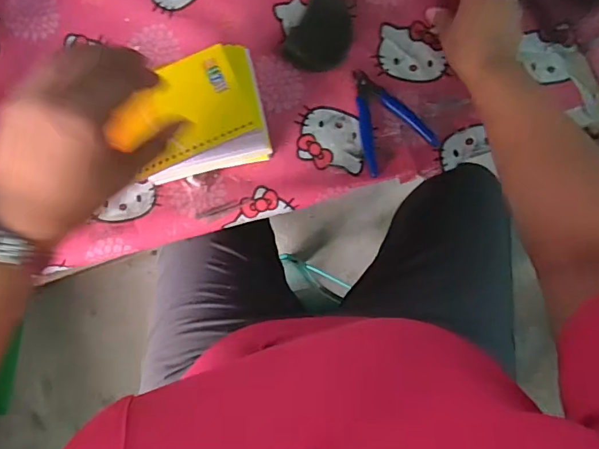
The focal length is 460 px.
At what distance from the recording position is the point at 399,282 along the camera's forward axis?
56.4 cm

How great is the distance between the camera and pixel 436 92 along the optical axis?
535 mm

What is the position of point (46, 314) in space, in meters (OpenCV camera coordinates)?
(-0.643, 0.230, 1.143)

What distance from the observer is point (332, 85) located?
1.738ft

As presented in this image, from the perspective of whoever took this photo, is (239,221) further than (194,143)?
Yes

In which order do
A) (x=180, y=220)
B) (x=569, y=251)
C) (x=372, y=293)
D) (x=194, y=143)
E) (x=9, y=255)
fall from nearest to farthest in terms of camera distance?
(x=9, y=255) → (x=569, y=251) → (x=194, y=143) → (x=180, y=220) → (x=372, y=293)

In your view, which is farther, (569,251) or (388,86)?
(388,86)

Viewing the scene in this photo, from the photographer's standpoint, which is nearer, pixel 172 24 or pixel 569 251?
pixel 569 251

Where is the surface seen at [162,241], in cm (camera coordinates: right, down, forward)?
(-15.3, 1.9, 50.7)

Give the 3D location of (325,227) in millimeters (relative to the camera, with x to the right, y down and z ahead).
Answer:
(68, 7, 1209)

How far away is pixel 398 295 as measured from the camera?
559 mm

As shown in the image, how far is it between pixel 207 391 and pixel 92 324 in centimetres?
102.5

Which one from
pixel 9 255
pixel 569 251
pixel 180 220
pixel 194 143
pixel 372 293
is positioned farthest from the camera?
pixel 372 293

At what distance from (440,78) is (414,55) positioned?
4.0 centimetres

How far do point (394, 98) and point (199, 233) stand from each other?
0.270 m

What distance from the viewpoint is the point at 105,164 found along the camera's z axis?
272 millimetres

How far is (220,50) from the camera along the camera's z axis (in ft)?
1.287

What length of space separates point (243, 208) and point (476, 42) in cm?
29.0

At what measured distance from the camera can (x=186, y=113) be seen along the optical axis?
0.386 meters

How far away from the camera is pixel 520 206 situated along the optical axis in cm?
38.6

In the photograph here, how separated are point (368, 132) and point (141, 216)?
0.271 m

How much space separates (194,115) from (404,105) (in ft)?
0.834

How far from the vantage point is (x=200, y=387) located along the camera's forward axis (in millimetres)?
291
